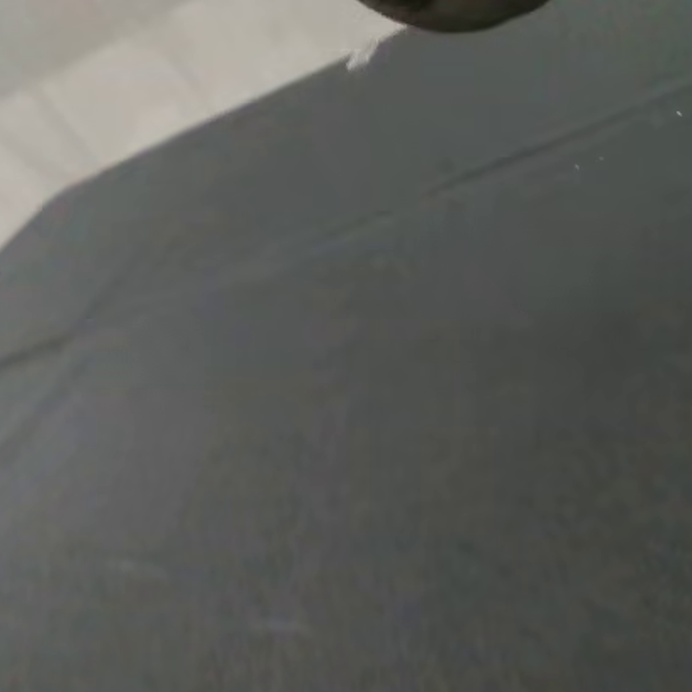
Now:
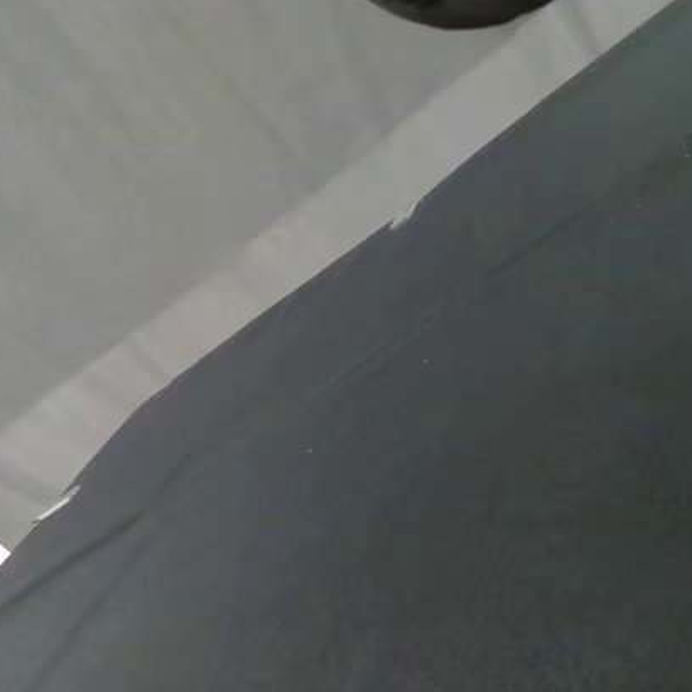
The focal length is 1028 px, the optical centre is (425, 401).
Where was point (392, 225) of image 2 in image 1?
[349, 63]
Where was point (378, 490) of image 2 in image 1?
[328, 398]
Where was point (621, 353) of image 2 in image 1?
[573, 330]
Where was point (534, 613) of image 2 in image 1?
[469, 580]
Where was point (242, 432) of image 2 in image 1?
[181, 274]
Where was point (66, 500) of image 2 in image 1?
out of view
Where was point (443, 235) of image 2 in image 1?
[405, 104]
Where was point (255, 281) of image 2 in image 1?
[182, 51]
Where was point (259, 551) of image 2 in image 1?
[203, 424]
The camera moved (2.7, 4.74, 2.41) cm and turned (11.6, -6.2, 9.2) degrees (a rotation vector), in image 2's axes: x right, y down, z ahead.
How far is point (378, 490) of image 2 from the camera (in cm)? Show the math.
Same point in image 1: (328, 398)
Lens distortion: small
Corrected for the turn = (328, 398) rotated by (-11.6, 6.2, -9.2) degrees = (456, 615)
Parallax in y = 615 - 490 = 125 px
Pixels from centre = 615 - 401 = 214 px
Depth = (focal length * move down - pixels from centre * move ahead) / parallax = (1028 * 4.74 - 214 * 2.41) / 125 = (4872.72 - 515.74) / 125 = 4356.98 / 125 = 34.9 cm
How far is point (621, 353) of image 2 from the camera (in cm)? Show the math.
Same point in image 1: (573, 330)
Lens distortion: small
Corrected for the turn = (573, 330) rotated by (-11.6, 6.2, -9.2) degrees = (693, 506)
Parallax in y = 506 - 353 = 153 px
Pixels from centre = 506 - 401 = 105 px
Depth = (focal length * move down - pixels from centre * move ahead) / parallax = (1028 * 4.74 - 105 * 2.41) / 153 = (4872.72 - 253.05) / 153 = 4619.67 / 153 = 30.2 cm
